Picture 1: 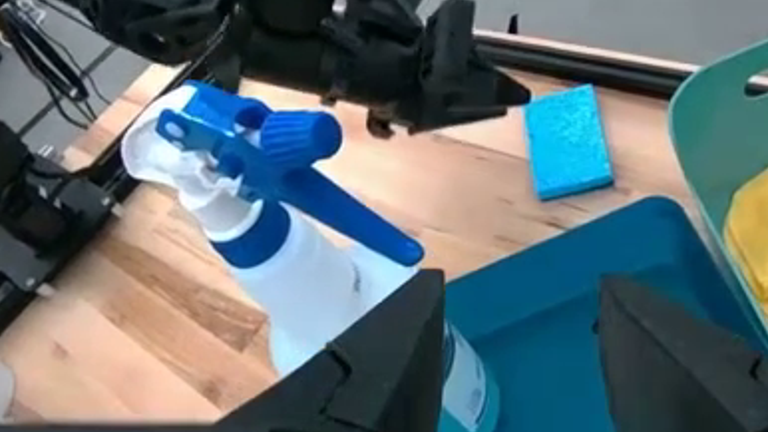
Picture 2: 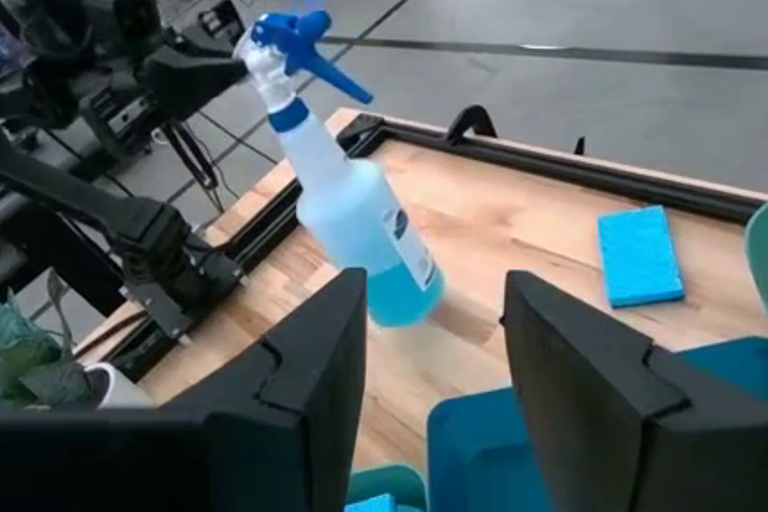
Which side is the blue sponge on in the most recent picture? right
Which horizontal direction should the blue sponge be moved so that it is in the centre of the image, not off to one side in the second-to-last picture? left
